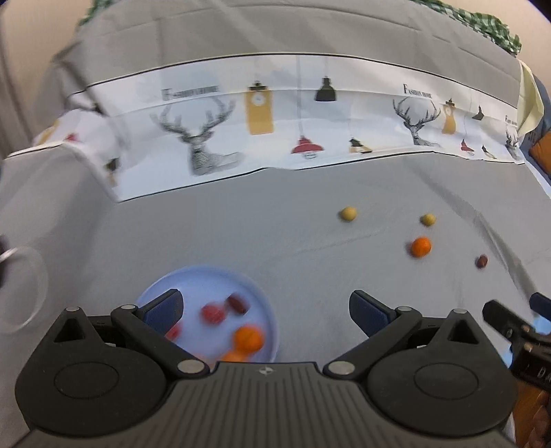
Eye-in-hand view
(1) How far from the camera would you say the point at (295,152) is in mm? Spell it out.
Solution: five hundred seventy-eight millimetres
(2) Depth estimate for the point at (211,153), please. Use mm. Spell it out.
Solution: five hundred fifty millimetres
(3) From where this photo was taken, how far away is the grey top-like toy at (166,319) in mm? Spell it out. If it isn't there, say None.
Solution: None
(4) What depth would a depth sensor at the camera report for the orange fruit at (421,246) in mm? Spell it out. If it isn't there, say None.
Solution: three hundred eighty-five millimetres
(5) distance from camera to the white printed cloth at (276,114) in mm? Spell it out. If it isn't there, say None.
Solution: five hundred seventy-one millimetres
(6) Give the pixel coordinates of a light blue plate. If it isn't there, say None.
Solution: (193,276)
